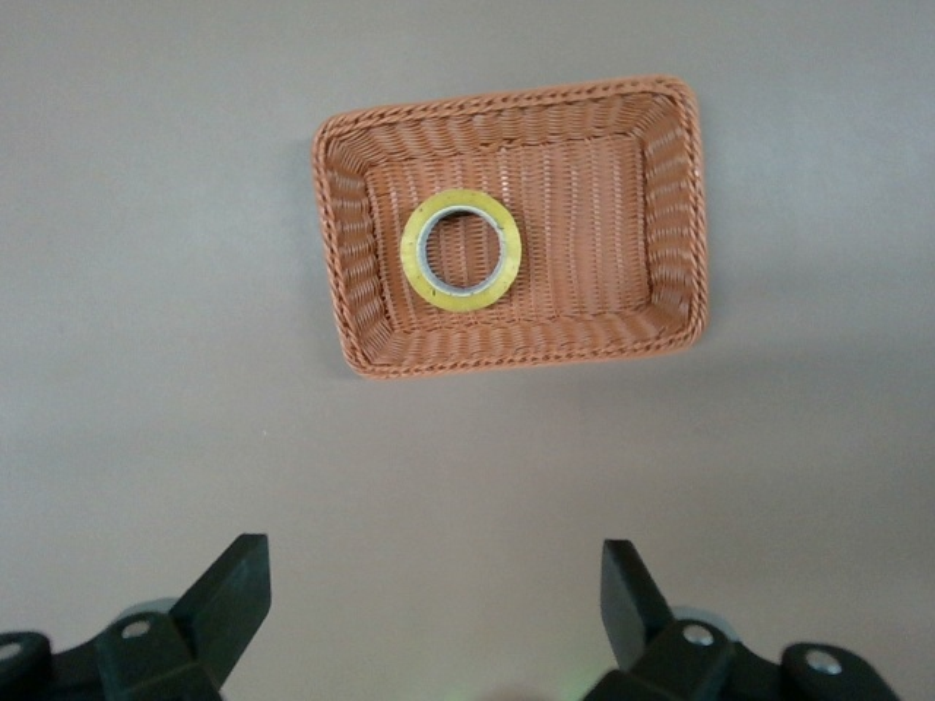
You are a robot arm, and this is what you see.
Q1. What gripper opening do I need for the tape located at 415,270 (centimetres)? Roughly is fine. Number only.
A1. 11

